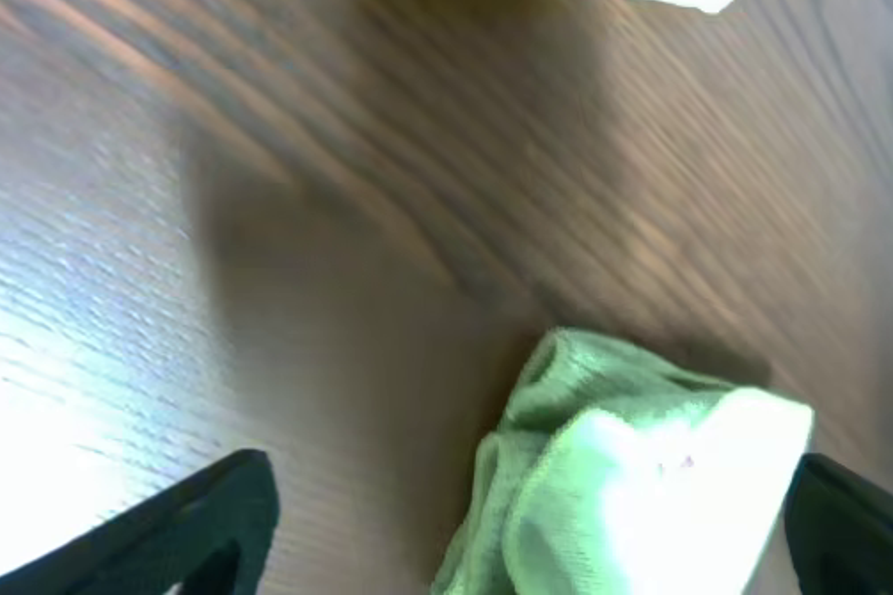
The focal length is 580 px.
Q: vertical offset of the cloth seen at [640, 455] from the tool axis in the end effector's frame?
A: 77 mm down
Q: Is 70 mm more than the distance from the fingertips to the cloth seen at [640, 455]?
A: Nope
